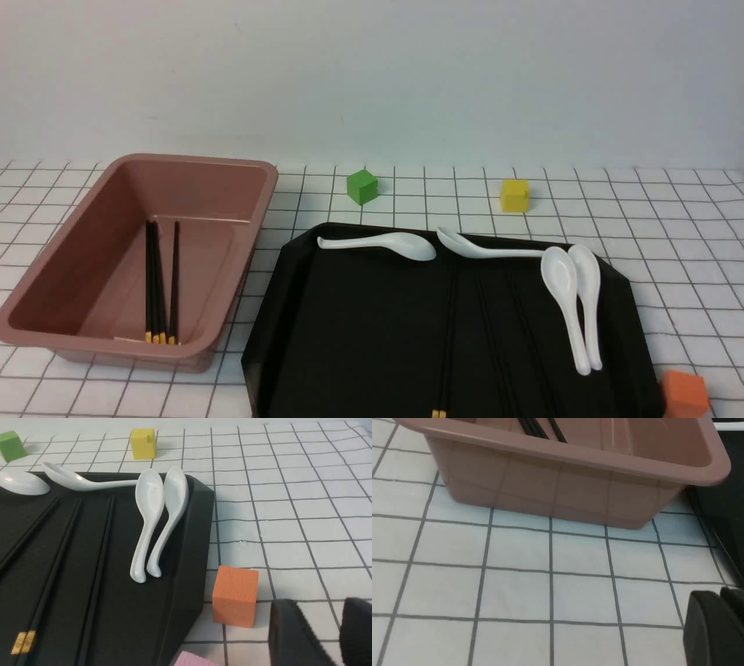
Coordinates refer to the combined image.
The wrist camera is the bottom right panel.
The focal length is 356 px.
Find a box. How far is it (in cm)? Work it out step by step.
Location: (568, 488)
Edge pixels: (433, 455), (727, 455)
Apparent size = 727 - 433 = 294 px
Physical size ≈ 20.4 cm
Distance from the camera = focal length × physical size / apparent size = 356 × 20.4 / 294 = 24.7 cm
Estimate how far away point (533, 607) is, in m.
0.240
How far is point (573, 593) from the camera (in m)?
0.255
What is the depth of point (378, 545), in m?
0.245
